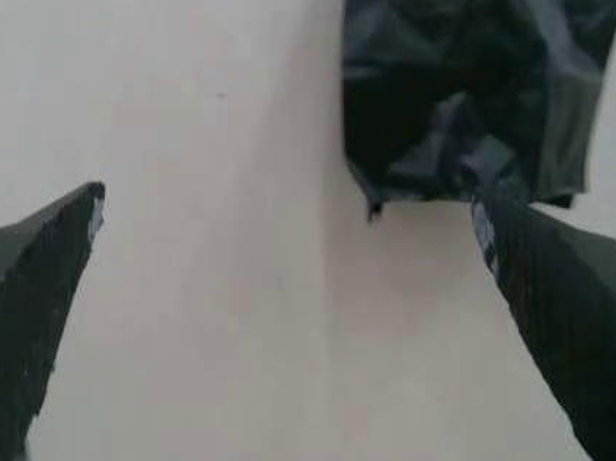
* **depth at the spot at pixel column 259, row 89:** 0.521 meters
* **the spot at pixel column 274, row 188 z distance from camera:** 0.556 meters
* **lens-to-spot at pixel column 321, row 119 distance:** 0.543 meters
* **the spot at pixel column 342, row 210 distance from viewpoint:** 0.578 meters
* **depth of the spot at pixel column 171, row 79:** 0.501 meters
